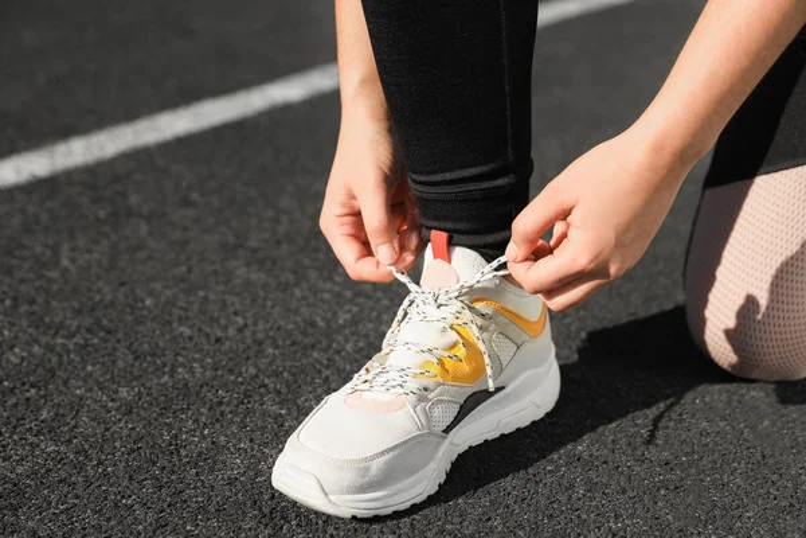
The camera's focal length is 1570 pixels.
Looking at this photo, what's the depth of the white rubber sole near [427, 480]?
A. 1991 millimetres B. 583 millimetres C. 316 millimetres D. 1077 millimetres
D.
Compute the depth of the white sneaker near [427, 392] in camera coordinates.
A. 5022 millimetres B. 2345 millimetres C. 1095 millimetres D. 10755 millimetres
C.
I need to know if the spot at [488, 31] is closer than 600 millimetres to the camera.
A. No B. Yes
A.
